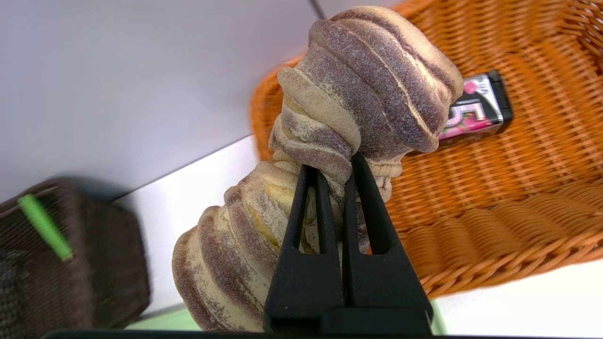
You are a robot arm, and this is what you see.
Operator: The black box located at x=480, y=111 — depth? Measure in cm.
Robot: About 23.1 cm
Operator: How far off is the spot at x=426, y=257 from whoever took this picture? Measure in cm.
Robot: About 21.1 cm
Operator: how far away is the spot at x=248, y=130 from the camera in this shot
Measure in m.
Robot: About 0.351 m
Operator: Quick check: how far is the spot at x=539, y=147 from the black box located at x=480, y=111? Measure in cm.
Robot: About 5.9 cm
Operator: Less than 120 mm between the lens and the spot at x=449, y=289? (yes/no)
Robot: No
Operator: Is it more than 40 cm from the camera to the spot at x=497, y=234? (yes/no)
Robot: No
